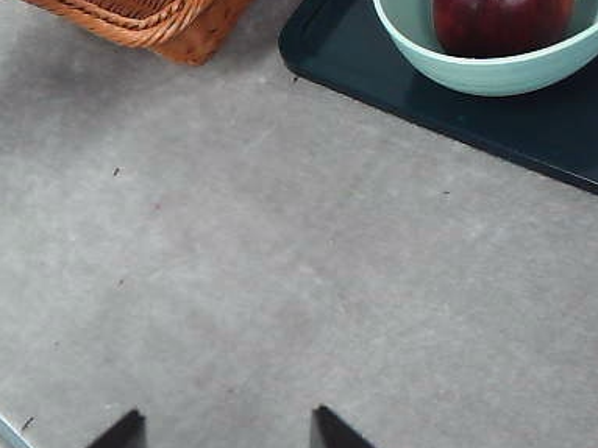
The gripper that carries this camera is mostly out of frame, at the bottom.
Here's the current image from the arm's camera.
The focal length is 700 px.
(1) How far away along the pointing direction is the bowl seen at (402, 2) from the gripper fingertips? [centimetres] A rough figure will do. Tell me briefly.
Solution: 27 centimeters.
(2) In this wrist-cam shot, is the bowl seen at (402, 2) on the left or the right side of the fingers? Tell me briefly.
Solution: Looks like right.
